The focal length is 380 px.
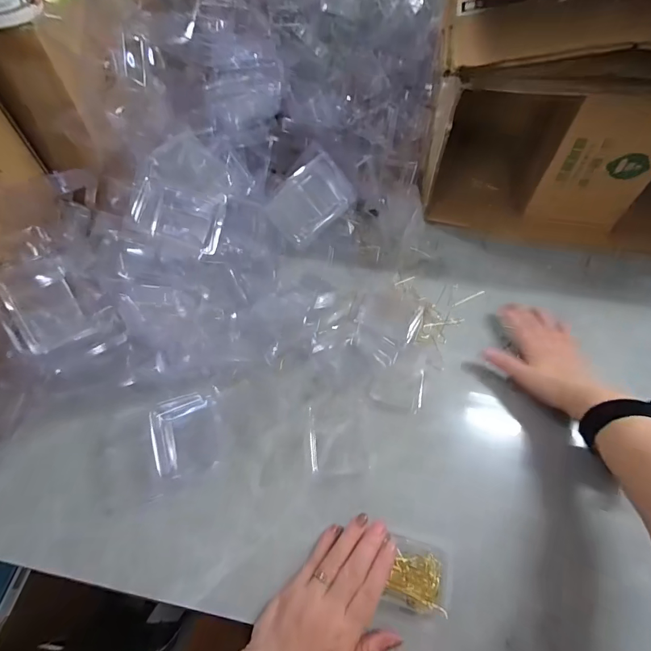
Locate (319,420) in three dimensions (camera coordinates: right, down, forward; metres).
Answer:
(-0.007, 0.108, 0.432)

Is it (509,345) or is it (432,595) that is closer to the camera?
(432,595)

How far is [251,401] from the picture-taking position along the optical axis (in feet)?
1.45

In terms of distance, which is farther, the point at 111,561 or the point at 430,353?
the point at 430,353

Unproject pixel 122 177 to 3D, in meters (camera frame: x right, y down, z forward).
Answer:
(-0.236, -0.173, 0.443)

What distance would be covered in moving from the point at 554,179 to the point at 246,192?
1.505 feet

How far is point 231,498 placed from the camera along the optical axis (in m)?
0.39

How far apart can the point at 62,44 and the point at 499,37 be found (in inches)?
17.87

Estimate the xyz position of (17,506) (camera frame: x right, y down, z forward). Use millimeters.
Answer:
(-306, 181, 378)

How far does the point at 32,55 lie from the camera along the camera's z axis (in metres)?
0.36

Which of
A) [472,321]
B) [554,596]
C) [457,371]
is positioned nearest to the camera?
[554,596]

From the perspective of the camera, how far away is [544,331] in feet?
1.59

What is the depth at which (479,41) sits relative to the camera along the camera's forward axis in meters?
0.42

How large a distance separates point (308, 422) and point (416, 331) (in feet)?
0.61

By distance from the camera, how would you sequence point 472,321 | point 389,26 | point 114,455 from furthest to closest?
point 389,26
point 472,321
point 114,455

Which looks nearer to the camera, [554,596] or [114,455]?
[554,596]

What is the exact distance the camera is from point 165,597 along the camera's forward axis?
1.108 feet

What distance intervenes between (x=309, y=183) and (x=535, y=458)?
17.25 inches

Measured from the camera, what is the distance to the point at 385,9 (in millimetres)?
619

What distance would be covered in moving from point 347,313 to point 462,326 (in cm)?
15.7

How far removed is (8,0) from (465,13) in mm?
472

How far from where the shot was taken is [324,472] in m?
0.40

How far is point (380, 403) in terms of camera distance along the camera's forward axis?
44.8 cm
